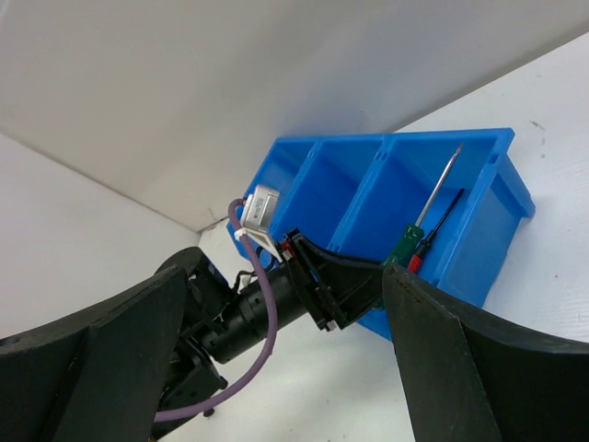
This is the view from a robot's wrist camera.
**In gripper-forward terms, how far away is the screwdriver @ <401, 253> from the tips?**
~135 mm

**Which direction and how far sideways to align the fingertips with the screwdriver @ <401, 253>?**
Right: 114 mm

